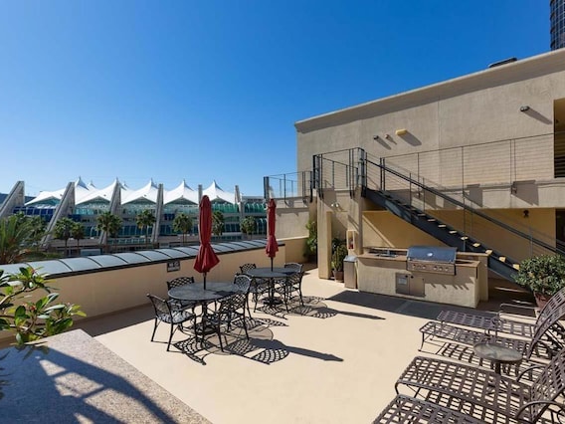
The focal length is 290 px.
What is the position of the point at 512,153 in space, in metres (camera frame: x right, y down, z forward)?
(8.22, -2.08, 9.88)

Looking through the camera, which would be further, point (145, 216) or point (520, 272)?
point (145, 216)

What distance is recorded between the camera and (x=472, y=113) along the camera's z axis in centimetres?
1073

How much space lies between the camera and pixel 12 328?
2.41 m

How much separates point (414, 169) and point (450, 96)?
3.15 m

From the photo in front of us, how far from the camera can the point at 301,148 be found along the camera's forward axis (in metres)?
16.4

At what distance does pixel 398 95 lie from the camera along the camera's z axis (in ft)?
40.9

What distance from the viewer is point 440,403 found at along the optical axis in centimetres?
346

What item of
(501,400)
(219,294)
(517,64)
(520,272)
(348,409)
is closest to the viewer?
(501,400)

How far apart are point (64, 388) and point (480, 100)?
13.6 meters

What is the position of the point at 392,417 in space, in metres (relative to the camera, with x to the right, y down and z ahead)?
(1.03, 1.91, 2.63)

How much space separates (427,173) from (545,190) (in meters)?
4.28

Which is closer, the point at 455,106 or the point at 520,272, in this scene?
the point at 520,272

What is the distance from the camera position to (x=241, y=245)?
1171 centimetres

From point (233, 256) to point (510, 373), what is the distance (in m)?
8.51

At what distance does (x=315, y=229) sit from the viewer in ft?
47.8

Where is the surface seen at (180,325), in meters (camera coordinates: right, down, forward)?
(-2.22, 2.49, 6.38)

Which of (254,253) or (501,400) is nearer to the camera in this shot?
(501,400)

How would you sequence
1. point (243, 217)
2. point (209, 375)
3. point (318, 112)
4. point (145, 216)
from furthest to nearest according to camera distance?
point (243, 217), point (145, 216), point (318, 112), point (209, 375)

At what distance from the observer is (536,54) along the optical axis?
9.37 m

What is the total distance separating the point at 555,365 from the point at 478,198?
7365mm

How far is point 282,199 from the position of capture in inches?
599

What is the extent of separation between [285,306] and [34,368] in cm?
595
